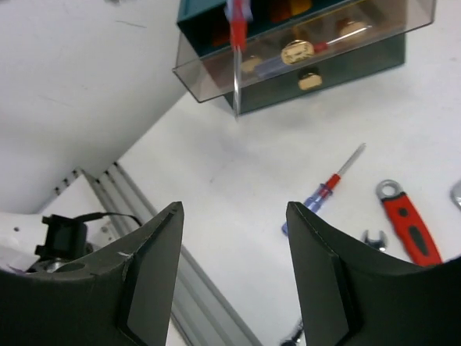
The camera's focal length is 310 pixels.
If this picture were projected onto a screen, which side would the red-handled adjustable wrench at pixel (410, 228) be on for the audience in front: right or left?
right
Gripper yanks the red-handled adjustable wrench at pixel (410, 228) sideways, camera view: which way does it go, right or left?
left
